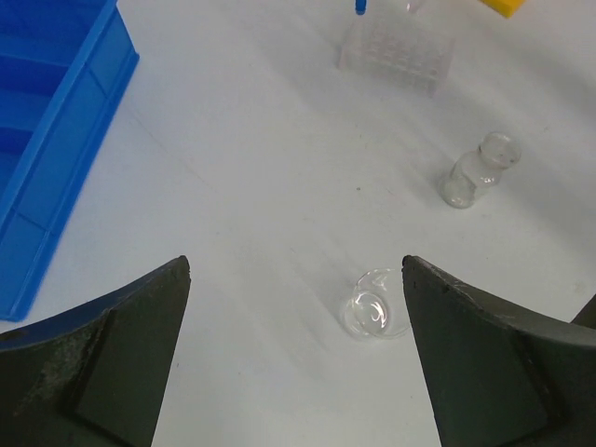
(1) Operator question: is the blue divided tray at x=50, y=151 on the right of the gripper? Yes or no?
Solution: No.
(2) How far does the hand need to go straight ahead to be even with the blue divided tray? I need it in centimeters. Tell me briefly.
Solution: 18.2cm forward.
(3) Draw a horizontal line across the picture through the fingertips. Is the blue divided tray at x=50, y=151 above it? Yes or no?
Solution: Yes.
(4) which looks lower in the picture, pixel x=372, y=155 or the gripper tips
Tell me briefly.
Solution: The gripper tips are lower in the picture.
